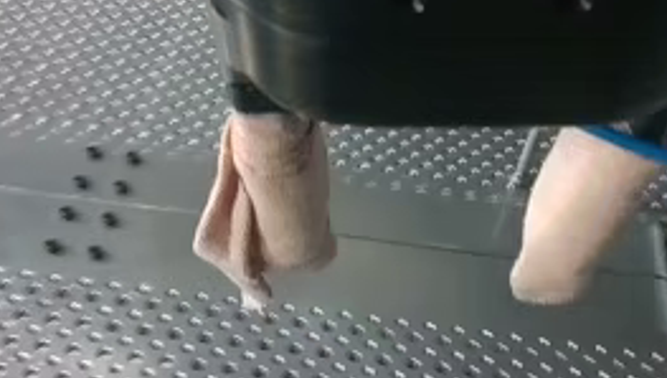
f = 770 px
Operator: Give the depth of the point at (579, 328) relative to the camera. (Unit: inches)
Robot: It's 21.3 in away.
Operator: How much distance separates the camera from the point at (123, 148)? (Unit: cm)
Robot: Maybe 62.7 cm.
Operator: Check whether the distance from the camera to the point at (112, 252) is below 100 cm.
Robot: yes
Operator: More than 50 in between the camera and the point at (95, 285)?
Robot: no
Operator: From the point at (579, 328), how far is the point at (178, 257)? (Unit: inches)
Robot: My estimate is 11.5 in.
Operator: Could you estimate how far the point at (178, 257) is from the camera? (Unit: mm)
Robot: It's roughly 562 mm from the lens.
